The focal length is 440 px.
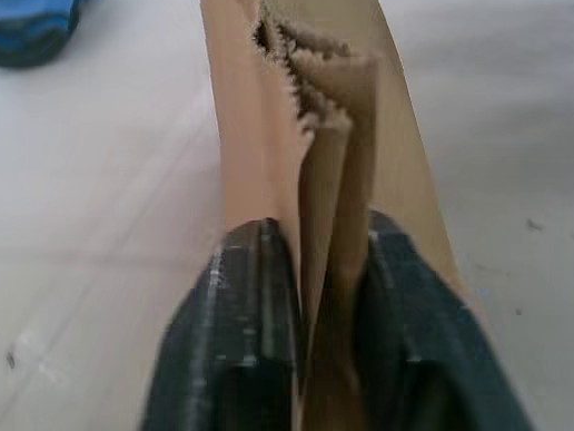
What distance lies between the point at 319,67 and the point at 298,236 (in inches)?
1.02

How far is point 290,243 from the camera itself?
0.071 m

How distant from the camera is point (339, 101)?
0.065 metres

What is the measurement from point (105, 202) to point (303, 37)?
231 millimetres

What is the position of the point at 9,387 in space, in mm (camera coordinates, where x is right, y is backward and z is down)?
(-121, -186, 75)

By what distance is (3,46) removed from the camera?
0.437 meters

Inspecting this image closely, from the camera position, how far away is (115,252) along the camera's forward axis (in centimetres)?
23.8

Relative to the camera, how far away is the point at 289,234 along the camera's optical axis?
0.233 feet

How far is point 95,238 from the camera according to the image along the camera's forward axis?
0.248 meters

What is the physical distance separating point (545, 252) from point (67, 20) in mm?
472

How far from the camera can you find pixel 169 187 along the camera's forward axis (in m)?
0.274

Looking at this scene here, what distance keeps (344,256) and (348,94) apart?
2.4 cm

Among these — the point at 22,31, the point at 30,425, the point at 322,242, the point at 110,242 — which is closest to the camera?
the point at 322,242

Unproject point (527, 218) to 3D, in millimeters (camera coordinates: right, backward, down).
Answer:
(114, -214, 1)

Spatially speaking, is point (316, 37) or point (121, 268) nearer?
point (316, 37)

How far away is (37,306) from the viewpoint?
217 mm

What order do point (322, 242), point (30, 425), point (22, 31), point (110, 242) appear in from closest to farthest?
point (322, 242) → point (30, 425) → point (110, 242) → point (22, 31)

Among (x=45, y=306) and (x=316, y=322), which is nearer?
(x=316, y=322)

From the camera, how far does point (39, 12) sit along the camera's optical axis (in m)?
0.436

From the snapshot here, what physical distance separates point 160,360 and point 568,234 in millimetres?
204

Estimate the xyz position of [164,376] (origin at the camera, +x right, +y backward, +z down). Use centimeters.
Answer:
(-1.7, -6.1, 2.2)

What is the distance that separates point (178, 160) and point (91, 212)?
0.065m

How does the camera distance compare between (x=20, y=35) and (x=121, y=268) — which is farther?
(x=20, y=35)
